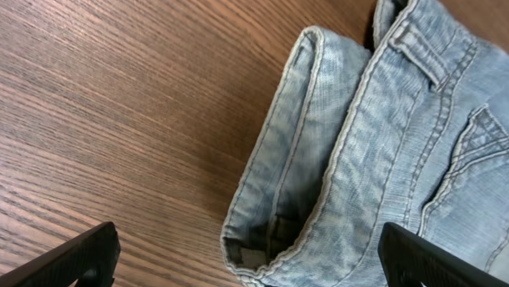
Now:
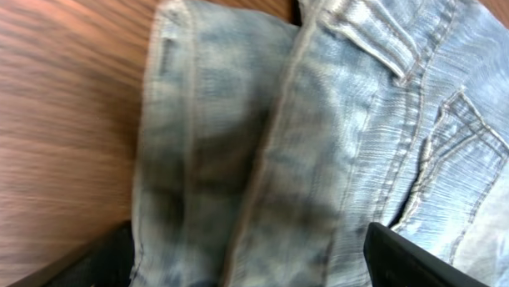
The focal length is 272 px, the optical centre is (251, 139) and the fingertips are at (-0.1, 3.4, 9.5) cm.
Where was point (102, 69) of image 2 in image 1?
[263, 59]
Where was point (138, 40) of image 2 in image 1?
[283, 47]
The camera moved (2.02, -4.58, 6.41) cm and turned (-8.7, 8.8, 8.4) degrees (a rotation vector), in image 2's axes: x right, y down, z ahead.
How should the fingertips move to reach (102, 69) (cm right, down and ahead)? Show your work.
Match in image 1: (263, 59)
Lens distortion: small
Corrected for the turn = (263, 59) rotated by (8.7, -8.8, -8.4) degrees = (205, 13)
Shift in x = 205 - 102 = 103 px
Pixels from centre = 205 - 251 = -46 px
Depth = (focal length · move right - pixels from centre · move ahead) / shift = (272 · 2.02 - (-46) · 6.41) / 103 = (549.44 - (-294.86)) / 103 = 844.3 / 103 = 8.2 cm
Right of the camera = (x - centre x) · depth / focal length = (102 - 251) · 8.2 / 272 = -4.5 cm
Down from the camera = (y - centre y) · depth / focal length = (69 - 139) · 8.2 / 272 = -2.1 cm
From the fingertips = (right, down, depth) - fingertips = (-4.5, -2.1, 8.2) - (-0.1, 3.4, 9.5) = (-4.4, -5.5, -1.3) cm
Between the fingers? no
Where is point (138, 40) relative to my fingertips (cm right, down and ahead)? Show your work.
Match in image 1: (283, 47)
Lens distortion: small
Corrected for the turn = (283, 47) rotated by (8.7, -8.8, -8.4) degrees = (224, -2)
Shift in x = 224 - 138 = 86 px
Pixels from centre = 224 - 251 = -27 px
Depth = (focal length · move right - pixels from centre · move ahead) / shift = (272 · 2.02 - (-27) · 6.41) / 86 = (549.44 - (-173.07)) / 86 = 722.51 / 86 = 8.4 cm
Right of the camera = (x - centre x) · depth / focal length = (138 - 251) · 8.4 / 272 = -3.5 cm
Down from the camera = (y - centre y) · depth / focal length = (40 - 139) · 8.4 / 272 = -3.1 cm
From the fingertips = (right, down, depth) - fingertips = (-3.5, -3.1, 8.4) - (-0.1, 3.4, 9.5) = (-3.4, -6.5, -1.1) cm
Between the fingers? no
